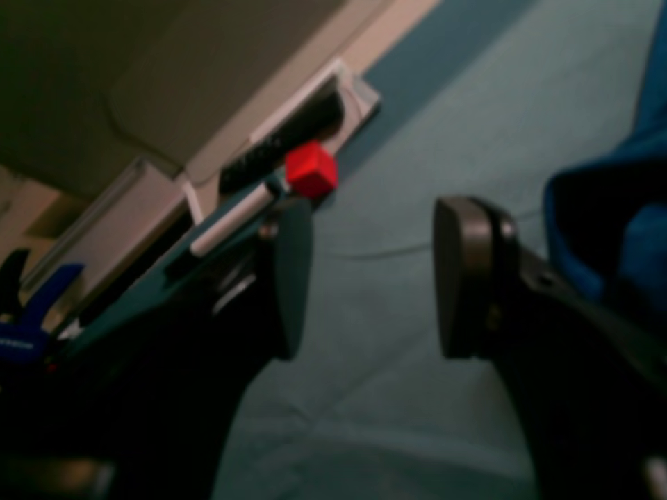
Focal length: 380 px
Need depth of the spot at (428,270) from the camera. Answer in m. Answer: 0.228 m.
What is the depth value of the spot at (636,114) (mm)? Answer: Maybe 184 mm.
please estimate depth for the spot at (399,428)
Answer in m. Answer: Somewhere near 0.203 m.
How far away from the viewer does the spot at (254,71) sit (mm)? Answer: That's 429 mm.
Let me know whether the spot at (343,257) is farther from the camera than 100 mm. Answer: Yes
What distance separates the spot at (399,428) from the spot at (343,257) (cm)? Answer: approx 12.1 cm
